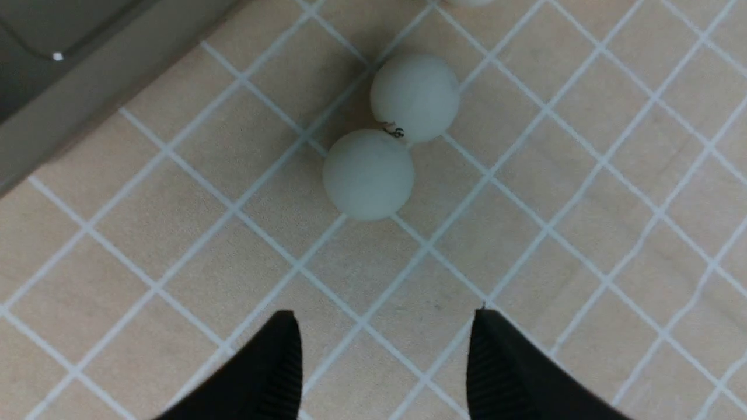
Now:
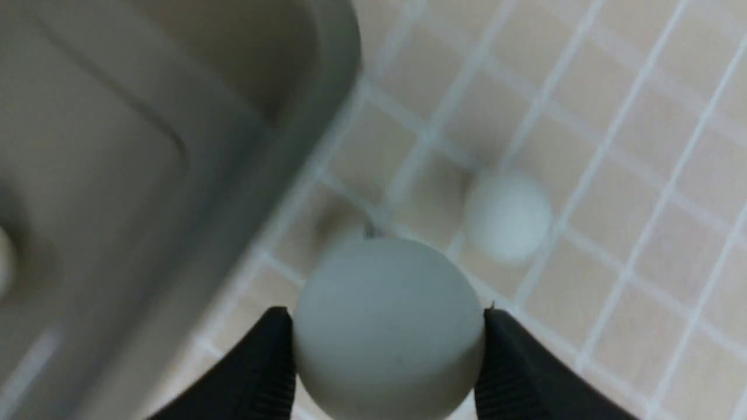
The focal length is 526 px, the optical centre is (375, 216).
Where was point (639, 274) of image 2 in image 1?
[714, 36]
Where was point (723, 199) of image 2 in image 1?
out of view
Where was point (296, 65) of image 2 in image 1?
out of view
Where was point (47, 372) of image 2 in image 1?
out of view
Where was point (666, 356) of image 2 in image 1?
[725, 112]
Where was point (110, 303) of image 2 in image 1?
out of view
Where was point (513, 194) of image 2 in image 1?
out of view
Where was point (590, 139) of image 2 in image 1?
out of view
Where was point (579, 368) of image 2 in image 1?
[647, 105]
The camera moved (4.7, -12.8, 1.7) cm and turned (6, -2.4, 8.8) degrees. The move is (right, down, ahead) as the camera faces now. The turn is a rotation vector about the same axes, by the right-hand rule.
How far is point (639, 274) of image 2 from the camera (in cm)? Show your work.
In image 1: (714, 36)
Lens distortion: small
Corrected for the turn = (714, 36) rotated by (-6, 2.4, -8.8) degrees = (706, 41)
Parallax in y = 41 - 274 = -233 px
Pixels from centre = 41 - 216 = -175 px
Depth = (focal length * move down - pixels from centre * move ahead) / parallax = (526 * (-12.8) - (-175) * 1.7) / (-233) = (-6732.8 - (-297.5)) / (-233) = -6435.3 / (-233) = 27.6 cm
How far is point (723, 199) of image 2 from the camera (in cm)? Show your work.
In image 1: out of view, so can't triangulate
Estimated depth: about 29.3 cm
